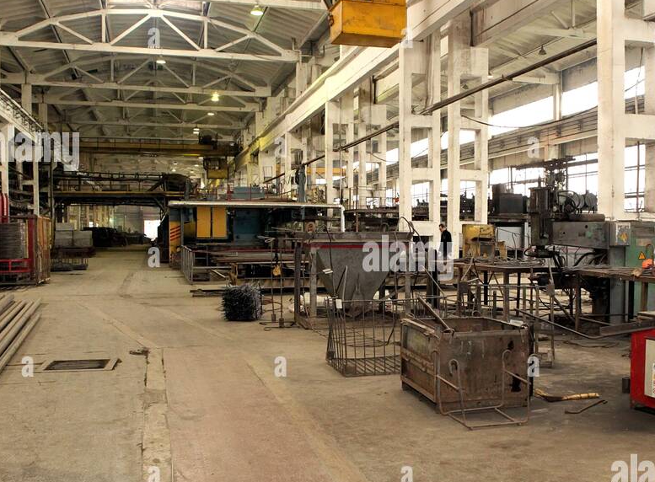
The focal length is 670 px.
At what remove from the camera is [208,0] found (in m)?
25.9

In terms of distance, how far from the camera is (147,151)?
172ft

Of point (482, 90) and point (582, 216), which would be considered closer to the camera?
point (582, 216)

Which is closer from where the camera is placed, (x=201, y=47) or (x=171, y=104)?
(x=201, y=47)

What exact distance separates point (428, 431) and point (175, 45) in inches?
1299

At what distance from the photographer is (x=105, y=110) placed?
5061 cm

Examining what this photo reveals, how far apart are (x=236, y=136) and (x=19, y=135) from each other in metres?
24.7

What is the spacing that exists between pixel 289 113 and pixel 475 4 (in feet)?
61.2

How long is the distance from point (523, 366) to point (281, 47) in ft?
94.7

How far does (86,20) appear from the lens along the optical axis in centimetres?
3258

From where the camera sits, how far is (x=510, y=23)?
1703 cm

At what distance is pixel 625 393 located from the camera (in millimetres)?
7249

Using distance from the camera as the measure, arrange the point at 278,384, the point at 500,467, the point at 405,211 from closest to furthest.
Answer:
the point at 500,467 < the point at 278,384 < the point at 405,211

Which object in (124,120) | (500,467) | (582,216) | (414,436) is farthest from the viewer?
(124,120)

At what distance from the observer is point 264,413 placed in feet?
22.7

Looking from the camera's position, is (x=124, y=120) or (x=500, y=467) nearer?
(x=500, y=467)

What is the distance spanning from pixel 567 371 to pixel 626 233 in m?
3.50

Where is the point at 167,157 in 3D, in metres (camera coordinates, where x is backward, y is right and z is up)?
(-62.18, -13.83, 7.21)

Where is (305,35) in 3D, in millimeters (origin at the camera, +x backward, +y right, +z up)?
(-31510, -879, 9152)

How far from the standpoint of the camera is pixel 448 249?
1789 cm

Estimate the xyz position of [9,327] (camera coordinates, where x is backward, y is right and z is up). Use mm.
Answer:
(-12148, -5369, -1509)

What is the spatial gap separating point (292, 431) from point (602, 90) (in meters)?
8.32

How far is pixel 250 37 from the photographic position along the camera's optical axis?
1256 inches
